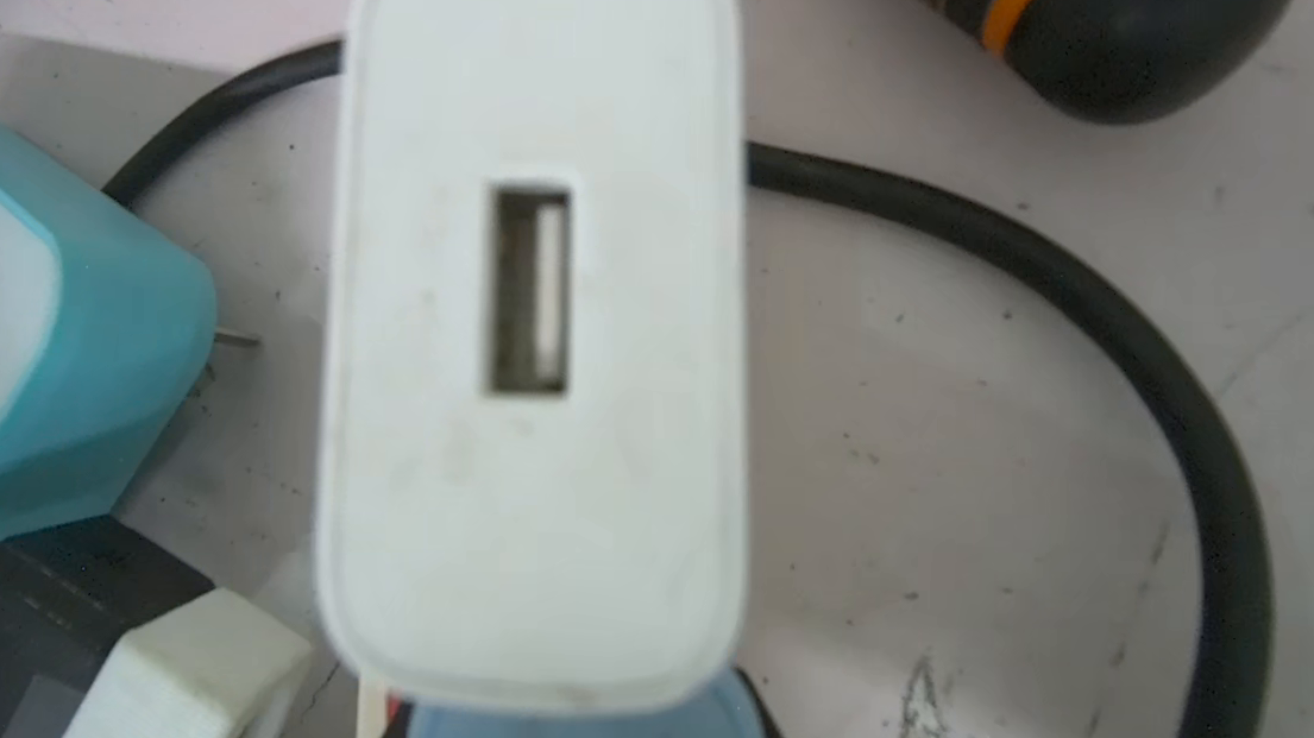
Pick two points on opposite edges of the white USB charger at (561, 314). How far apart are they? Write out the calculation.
Actual span ≈ 2.7 cm
Edge pixels: (329, 314), (742, 314)
Span in the image = 742 - 329 = 413 px
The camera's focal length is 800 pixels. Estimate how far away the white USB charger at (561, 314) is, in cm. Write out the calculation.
Distance from the camera = focal length * actual span / span in the image = 800 * 2.7 / 413 = 5.2 cm
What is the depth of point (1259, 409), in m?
0.11
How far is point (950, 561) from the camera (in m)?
0.12
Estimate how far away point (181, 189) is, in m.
0.20
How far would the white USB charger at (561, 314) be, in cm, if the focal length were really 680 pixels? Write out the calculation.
Distance from the camera = focal length * actual span / span in the image = 680 * 2.7 / 413 = 4.4 cm
